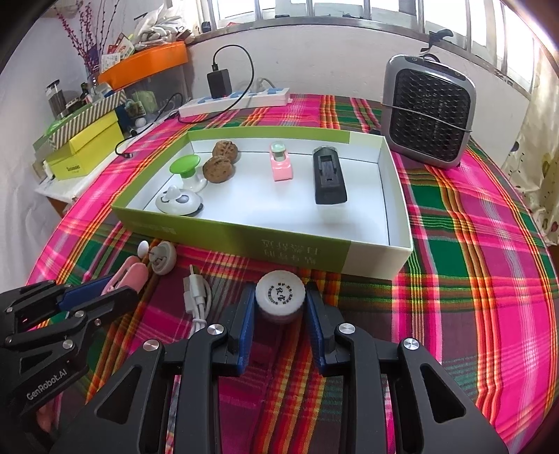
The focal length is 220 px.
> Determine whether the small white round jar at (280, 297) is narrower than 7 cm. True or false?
true
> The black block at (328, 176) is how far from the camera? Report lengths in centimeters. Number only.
17.0
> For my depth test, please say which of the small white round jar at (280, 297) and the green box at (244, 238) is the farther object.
green box
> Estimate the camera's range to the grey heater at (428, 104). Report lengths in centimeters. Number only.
15.9
